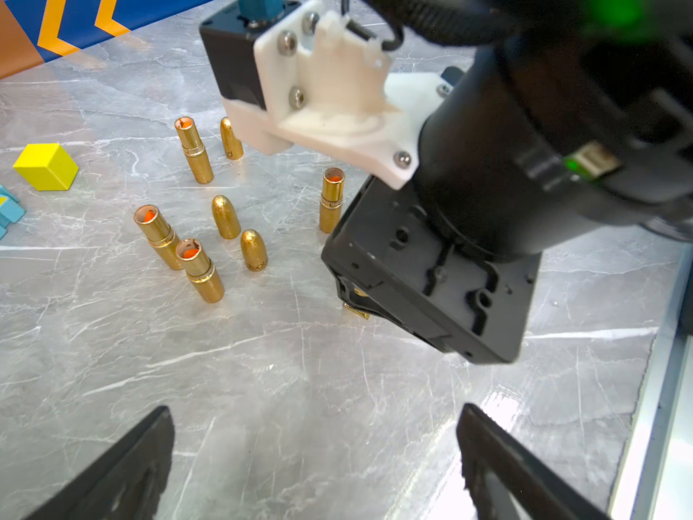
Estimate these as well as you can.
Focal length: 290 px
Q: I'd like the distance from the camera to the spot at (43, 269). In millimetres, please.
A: 216 millimetres
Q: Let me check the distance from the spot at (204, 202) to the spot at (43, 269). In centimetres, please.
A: 13.8 centimetres
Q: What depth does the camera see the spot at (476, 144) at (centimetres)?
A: 8.3 centimetres
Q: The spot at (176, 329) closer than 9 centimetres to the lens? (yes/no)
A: no
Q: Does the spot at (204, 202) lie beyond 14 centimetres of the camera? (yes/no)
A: yes
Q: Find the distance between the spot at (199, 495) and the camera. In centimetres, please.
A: 16.6 centimetres
